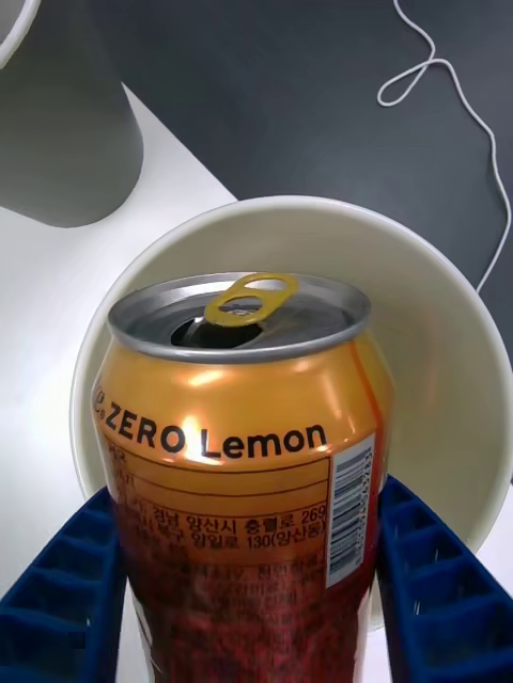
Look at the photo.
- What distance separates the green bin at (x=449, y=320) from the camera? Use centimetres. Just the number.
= 20.8
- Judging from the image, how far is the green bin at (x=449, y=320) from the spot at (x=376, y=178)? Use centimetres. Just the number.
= 32.6
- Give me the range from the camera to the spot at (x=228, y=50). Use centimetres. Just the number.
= 49.1
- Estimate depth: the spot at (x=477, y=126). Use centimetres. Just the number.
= 48.3
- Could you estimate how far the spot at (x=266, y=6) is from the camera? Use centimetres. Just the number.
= 49.9
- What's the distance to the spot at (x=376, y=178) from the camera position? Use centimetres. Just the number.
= 47.7
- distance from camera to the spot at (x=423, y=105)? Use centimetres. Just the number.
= 48.5
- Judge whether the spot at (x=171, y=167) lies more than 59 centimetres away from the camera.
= No.
